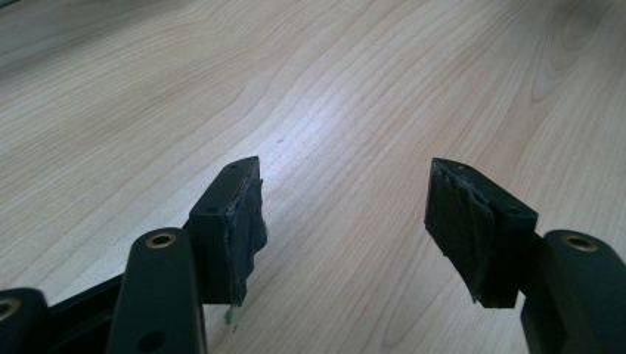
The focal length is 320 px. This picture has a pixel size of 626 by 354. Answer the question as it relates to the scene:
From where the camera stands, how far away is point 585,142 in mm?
207

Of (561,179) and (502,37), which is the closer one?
(561,179)

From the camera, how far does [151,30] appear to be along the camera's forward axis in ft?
0.557

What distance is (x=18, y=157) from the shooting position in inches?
5.13

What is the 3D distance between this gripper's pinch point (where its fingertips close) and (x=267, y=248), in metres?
0.048

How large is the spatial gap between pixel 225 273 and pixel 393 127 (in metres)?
0.133

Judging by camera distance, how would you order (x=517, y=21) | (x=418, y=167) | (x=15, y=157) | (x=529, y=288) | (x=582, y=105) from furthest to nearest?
(x=517, y=21), (x=582, y=105), (x=418, y=167), (x=15, y=157), (x=529, y=288)

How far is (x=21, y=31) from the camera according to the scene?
0.153 meters

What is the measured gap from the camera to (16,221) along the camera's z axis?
4.76 inches

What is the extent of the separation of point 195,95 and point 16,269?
99 millimetres

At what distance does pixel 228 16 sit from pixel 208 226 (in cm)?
15.7

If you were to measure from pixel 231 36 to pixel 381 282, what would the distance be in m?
0.152

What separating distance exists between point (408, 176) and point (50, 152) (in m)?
0.164

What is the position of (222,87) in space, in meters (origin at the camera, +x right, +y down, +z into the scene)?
(-0.047, -0.046, 0.164)

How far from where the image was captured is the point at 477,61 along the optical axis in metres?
0.217

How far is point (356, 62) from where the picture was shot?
0.192m

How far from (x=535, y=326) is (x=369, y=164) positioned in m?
0.108

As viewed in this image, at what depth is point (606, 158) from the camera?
0.205 meters

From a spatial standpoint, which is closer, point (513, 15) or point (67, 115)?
point (67, 115)

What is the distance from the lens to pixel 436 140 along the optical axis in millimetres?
180

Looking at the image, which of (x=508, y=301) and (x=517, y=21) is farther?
(x=517, y=21)

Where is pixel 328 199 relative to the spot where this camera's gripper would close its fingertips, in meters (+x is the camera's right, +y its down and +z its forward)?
(-0.003, 0.009, 0.040)

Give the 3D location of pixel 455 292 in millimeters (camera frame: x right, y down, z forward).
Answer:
(65, 53, 147)

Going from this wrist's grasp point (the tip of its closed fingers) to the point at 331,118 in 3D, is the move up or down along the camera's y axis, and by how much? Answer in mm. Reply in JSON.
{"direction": "up", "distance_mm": 33}

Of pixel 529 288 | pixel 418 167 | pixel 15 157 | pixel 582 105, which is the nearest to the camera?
pixel 529 288

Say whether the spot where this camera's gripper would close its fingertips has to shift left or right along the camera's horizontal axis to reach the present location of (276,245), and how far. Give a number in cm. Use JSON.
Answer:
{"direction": "left", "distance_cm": 2.6}

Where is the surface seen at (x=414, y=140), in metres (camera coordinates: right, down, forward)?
(0.056, -0.020, 0.177)
